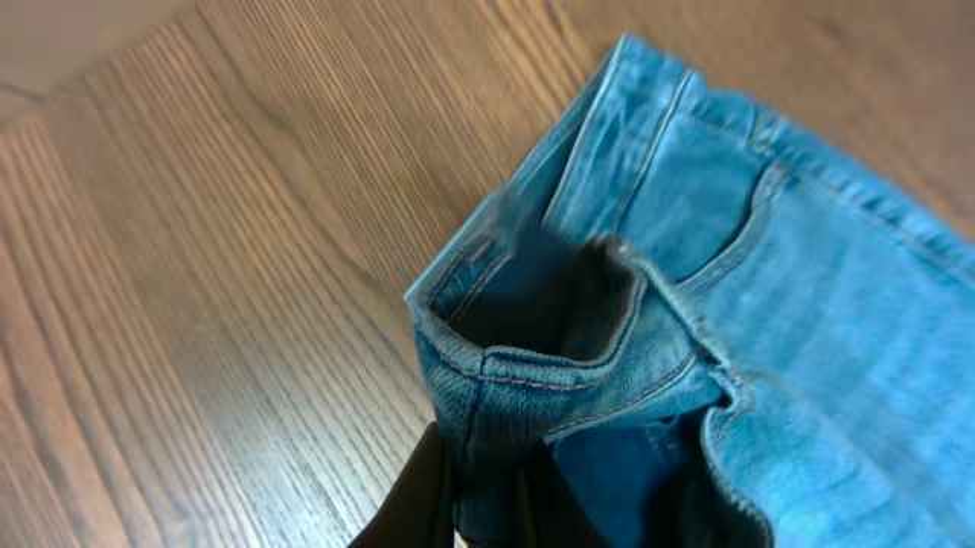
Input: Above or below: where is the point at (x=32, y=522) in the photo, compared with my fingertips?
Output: below
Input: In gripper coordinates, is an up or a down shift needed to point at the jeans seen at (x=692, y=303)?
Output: down
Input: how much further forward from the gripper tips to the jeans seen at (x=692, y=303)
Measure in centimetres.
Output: 14.6 centimetres
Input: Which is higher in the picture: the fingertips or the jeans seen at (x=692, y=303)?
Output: the jeans seen at (x=692, y=303)
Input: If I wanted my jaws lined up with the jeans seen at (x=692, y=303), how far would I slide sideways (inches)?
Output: right: 4.0 inches
